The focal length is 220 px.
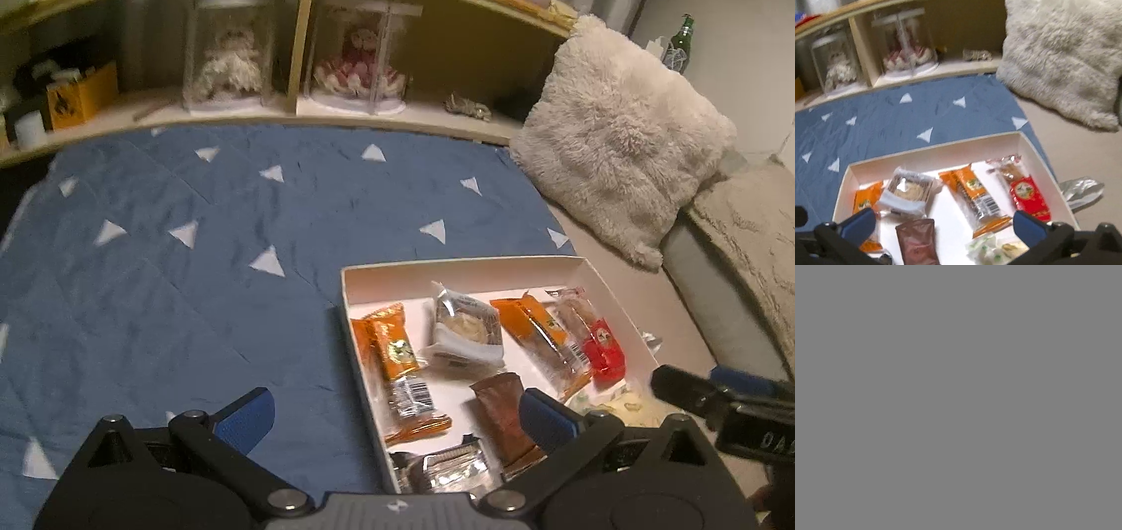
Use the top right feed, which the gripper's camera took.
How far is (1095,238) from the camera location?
0.067m

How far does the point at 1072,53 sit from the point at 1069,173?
261 millimetres

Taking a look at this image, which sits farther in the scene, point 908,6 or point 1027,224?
point 908,6

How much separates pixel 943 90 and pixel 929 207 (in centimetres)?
34.8

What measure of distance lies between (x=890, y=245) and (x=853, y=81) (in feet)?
1.923

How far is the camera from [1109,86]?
0.393 meters

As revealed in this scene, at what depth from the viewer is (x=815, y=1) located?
654 mm

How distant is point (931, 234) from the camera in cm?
25.1

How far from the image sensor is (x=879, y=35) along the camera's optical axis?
0.632m

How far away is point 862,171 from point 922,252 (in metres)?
0.190

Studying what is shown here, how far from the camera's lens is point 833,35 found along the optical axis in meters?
0.544

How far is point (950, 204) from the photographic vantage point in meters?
0.312

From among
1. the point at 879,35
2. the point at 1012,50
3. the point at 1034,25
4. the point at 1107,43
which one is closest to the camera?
the point at 1107,43

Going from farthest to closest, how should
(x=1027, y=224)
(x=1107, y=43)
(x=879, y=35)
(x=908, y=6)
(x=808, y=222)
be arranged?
(x=879, y=35) → (x=908, y=6) → (x=1107, y=43) → (x=808, y=222) → (x=1027, y=224)

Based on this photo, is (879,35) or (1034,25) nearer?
(1034,25)

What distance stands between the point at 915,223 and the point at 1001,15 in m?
0.829

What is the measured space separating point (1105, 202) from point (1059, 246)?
32.1 centimetres

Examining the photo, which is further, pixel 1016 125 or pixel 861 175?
pixel 1016 125

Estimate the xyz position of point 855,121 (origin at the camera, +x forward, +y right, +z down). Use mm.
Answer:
(510, -266, -34)

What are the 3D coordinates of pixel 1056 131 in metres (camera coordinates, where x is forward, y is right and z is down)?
(0.444, 0.217, -0.007)

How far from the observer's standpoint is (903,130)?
46.6cm

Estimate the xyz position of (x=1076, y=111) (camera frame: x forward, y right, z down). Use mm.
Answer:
(439, 271, -55)

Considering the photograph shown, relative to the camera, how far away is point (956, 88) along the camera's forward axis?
1.877 ft
